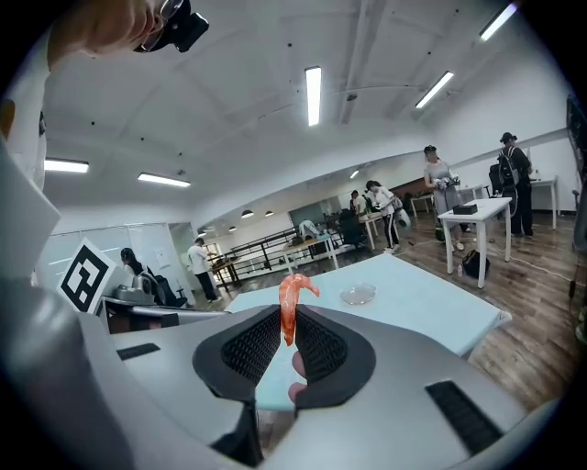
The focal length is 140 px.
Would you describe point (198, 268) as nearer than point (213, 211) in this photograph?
Yes

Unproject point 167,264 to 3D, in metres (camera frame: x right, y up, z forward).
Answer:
(-3.037, -0.692, 2.665)

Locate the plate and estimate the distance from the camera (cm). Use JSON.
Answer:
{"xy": [358, 295], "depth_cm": 56.6}

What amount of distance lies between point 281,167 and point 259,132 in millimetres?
1036

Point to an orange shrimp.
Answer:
(291,309)

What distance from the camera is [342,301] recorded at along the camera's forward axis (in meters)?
0.58

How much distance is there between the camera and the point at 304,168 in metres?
3.34

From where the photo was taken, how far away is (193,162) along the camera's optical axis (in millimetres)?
2990

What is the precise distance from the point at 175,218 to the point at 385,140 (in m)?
6.27

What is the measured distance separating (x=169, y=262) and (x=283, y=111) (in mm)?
4429

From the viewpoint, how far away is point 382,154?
3.05 m

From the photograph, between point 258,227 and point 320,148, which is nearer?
point 320,148

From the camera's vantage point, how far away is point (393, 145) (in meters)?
2.96

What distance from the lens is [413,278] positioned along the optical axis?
1.635 feet

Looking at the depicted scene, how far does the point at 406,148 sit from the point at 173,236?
7215 millimetres

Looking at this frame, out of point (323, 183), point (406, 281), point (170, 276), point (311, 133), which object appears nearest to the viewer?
point (406, 281)

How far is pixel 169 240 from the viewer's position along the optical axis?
290.4 centimetres

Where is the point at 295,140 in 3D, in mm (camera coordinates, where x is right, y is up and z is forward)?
(84, 2502, 3226)

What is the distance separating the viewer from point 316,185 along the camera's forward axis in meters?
5.29
